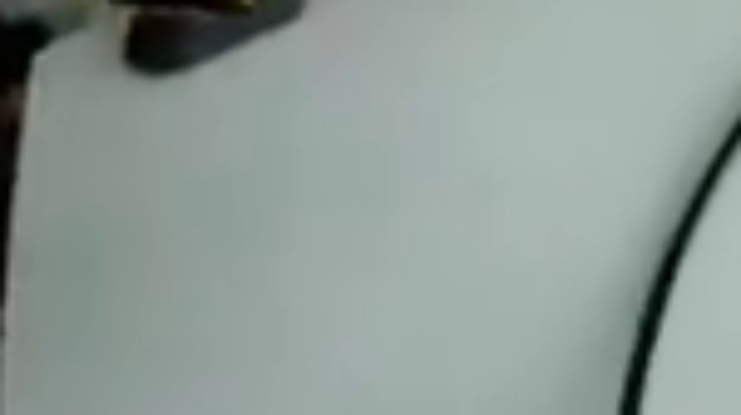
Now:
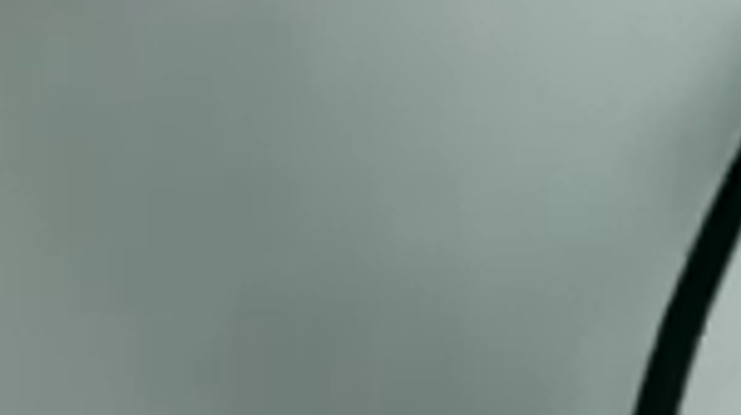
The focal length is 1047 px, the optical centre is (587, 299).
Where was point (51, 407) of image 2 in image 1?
out of view
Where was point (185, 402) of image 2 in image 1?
out of view
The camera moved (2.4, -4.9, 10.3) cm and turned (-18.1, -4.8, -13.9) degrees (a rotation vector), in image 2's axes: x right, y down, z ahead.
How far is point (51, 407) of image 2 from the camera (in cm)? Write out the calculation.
In image 1: out of view, so can't triangulate
Depth ≈ 16.0 cm
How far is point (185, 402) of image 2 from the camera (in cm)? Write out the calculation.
In image 1: out of view, so can't triangulate
Depth ≈ 15.8 cm
